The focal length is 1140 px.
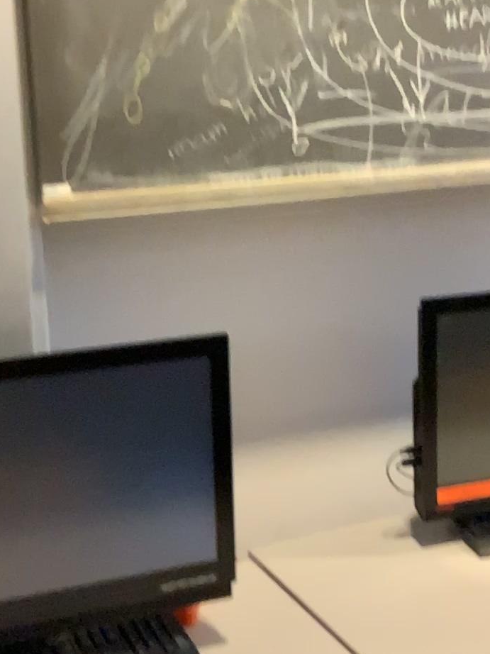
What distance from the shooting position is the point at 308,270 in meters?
2.20

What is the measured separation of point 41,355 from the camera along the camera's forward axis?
5.51 feet

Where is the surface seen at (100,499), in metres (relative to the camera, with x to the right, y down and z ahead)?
(-0.20, 0.23, 1.59)

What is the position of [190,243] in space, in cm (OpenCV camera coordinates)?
(-10, -15, 209)

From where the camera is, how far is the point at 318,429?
7.50 ft

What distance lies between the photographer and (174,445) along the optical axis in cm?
162

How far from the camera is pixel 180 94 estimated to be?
1.77 m

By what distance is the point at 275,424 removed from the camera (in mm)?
2243

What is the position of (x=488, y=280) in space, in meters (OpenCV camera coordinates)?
(0.51, -0.10, 2.37)

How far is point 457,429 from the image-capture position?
77.5 inches

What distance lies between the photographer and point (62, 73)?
1.69m

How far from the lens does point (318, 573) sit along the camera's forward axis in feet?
6.30

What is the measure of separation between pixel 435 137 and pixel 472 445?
1.77ft
